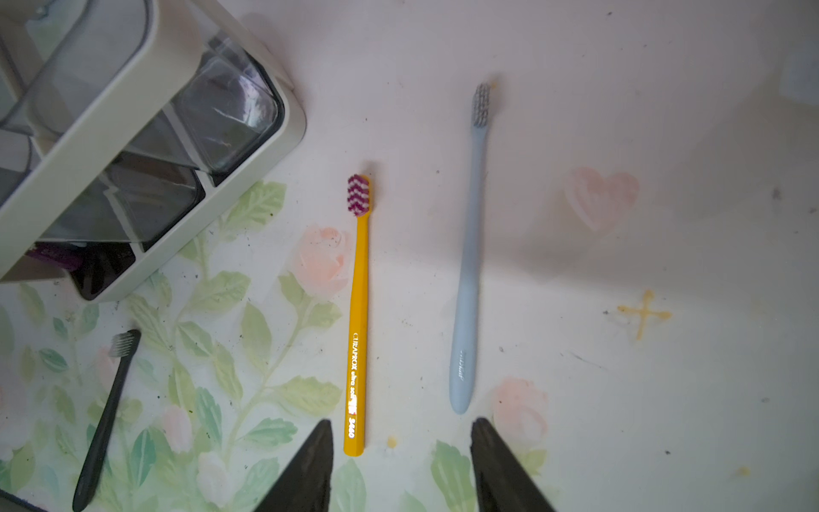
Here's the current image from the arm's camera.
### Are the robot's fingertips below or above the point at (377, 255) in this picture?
Below

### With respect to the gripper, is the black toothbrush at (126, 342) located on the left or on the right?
Left

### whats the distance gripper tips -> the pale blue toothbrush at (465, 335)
9.9 cm

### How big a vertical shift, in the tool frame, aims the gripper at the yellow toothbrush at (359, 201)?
Up by 4.2 cm

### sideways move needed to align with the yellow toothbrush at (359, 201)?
Left by 2.8 cm

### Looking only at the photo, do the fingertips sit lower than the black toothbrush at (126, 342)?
Yes

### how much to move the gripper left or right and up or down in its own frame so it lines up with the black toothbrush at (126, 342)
Left by 23.8 cm, then down by 7.5 cm

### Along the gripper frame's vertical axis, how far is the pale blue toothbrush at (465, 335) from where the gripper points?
Down by 3.1 cm

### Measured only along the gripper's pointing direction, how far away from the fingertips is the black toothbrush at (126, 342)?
12.8 cm

